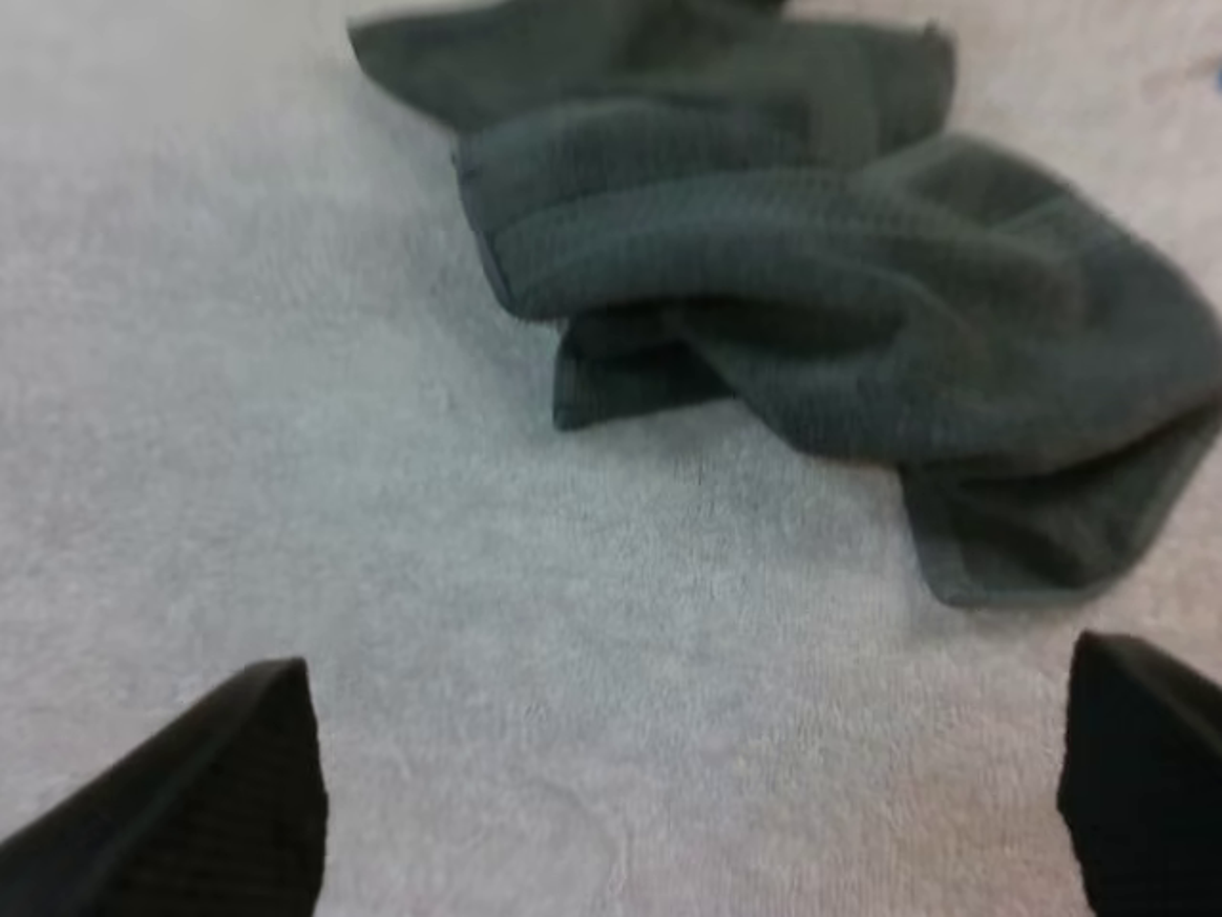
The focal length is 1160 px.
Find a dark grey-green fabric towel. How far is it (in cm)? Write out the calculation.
Location: (871, 86)
Endpoints: (353, 41), (950, 95)
Apparent size = sqrt((950 - 353)^2 + (95 - 41)^2) = 599 px
True size ≈ 24.2 cm
Depth = focal length * true size / apparent size = 1160 * 24.2 / 599 = 46.9 cm
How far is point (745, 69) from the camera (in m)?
0.436
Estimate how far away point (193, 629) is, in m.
0.399
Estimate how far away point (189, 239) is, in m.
0.470
